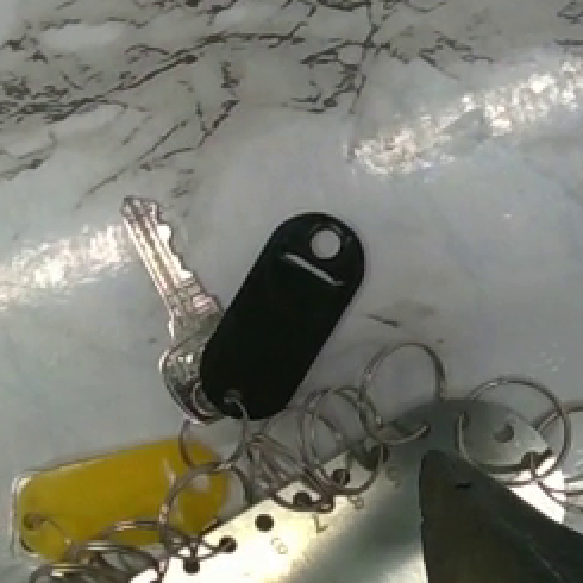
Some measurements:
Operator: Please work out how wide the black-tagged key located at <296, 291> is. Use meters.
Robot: About 0.02 m.
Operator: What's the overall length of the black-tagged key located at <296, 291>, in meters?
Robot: around 0.05 m
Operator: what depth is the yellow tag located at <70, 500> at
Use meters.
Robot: Roughly 0.22 m.
